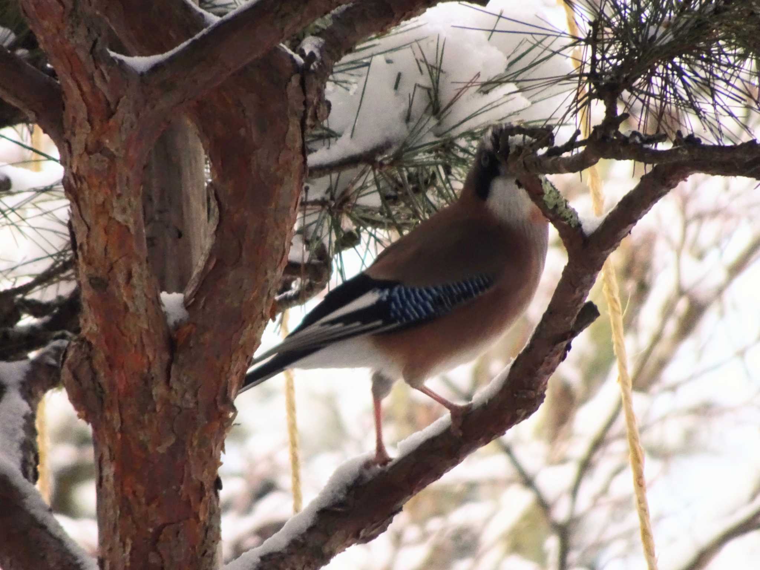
Can you estimate how wide the jay bird actually is?
[a] 0.229 metres
[b] 0.116 metres
b
Checking: how far is the jay bird from my camera right now?
[a] 0.525 metres
[b] 0.783 metres
[c] 1.168 metres
[d] 1.742 metres
c
